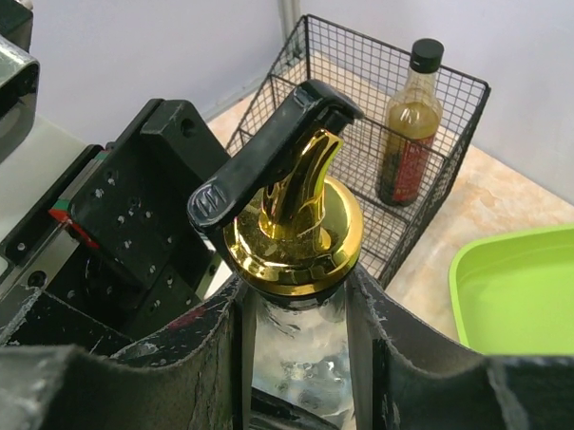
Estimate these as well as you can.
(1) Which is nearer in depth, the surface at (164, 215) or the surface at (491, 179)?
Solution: The surface at (164, 215).
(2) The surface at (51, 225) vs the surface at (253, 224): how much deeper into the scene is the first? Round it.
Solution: 5 cm.
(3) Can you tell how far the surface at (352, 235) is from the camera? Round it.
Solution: 10 cm.
